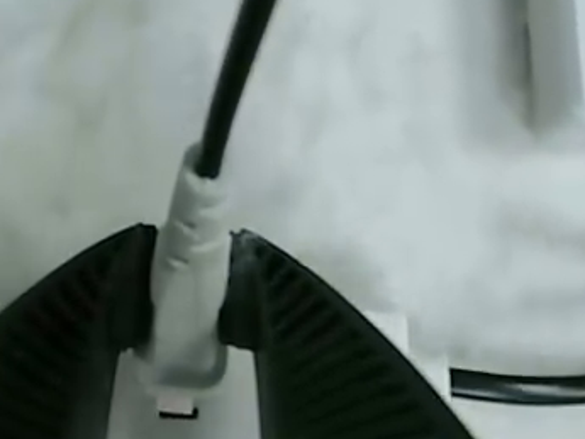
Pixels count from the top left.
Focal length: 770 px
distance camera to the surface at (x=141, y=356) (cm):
13.1
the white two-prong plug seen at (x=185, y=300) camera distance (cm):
12.5
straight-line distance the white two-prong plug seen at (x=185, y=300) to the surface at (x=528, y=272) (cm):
7.3
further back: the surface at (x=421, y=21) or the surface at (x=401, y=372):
surface at (x=421, y=21)
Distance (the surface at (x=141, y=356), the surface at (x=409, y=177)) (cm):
6.8
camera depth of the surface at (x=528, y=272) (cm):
16.1
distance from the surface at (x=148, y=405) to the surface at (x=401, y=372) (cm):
6.1
